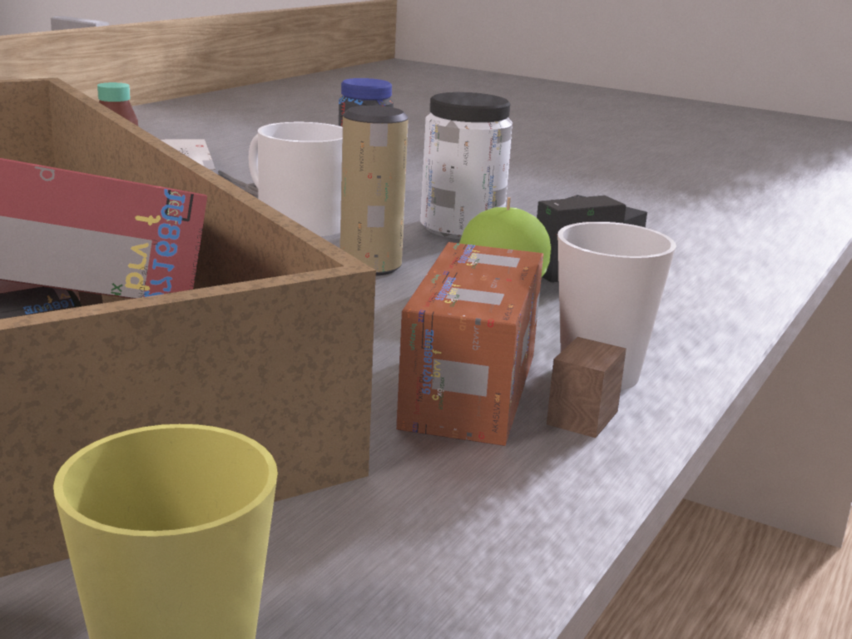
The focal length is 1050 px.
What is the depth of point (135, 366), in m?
0.48
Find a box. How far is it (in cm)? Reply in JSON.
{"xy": [468, 343], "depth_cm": 59.7}
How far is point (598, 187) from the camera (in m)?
1.20
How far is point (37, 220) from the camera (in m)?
0.52
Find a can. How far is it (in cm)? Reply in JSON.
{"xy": [373, 185], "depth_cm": 84.6}
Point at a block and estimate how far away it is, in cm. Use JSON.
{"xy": [586, 386], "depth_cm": 62.4}
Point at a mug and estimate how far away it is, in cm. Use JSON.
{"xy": [300, 172], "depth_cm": 94.5}
